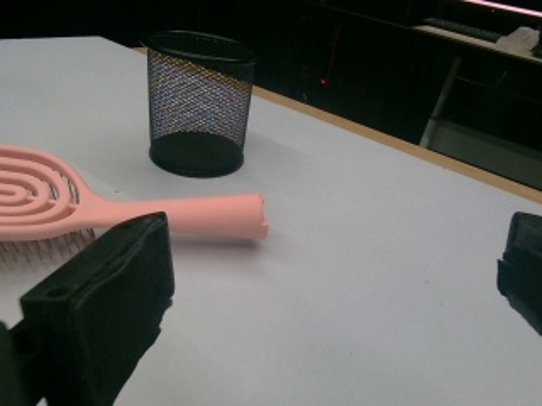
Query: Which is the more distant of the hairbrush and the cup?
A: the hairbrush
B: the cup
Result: B
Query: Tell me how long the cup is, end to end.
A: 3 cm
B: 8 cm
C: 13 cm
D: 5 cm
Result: C
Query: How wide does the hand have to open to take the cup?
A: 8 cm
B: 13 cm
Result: A
